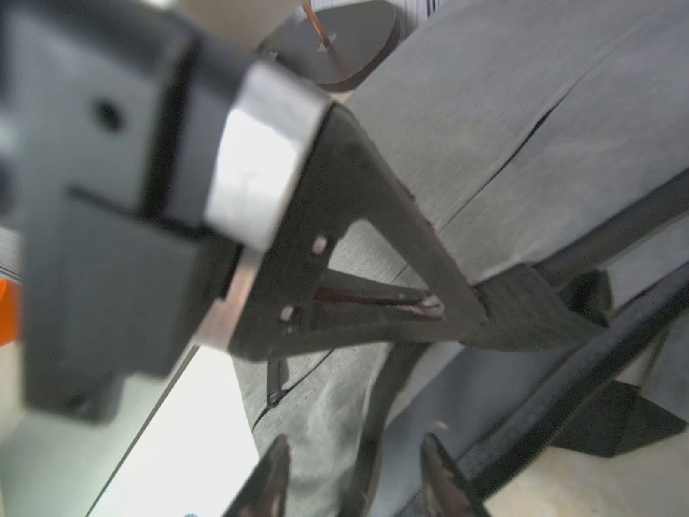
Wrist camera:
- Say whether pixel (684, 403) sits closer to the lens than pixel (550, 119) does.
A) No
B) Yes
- B
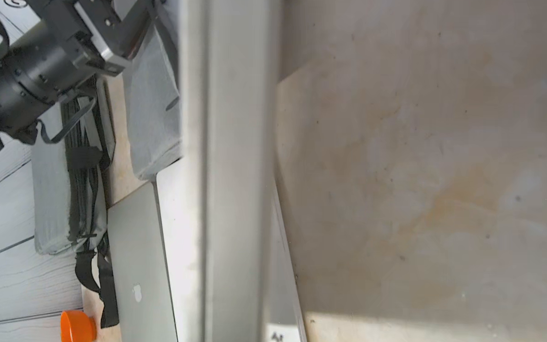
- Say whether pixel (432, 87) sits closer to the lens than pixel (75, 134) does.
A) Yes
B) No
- A
